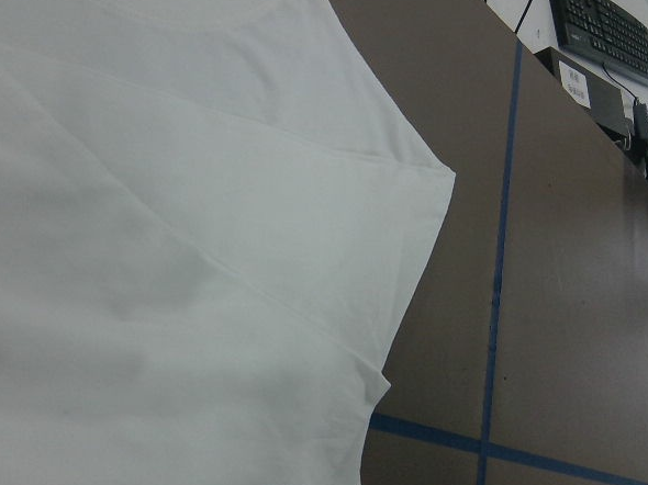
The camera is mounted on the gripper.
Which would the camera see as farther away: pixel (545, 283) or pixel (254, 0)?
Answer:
pixel (545, 283)
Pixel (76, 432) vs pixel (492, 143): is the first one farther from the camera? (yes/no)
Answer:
no
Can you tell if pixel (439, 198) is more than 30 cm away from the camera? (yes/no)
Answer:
yes
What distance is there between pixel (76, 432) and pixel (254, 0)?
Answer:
25.1 cm
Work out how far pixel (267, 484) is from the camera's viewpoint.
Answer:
25.9 cm
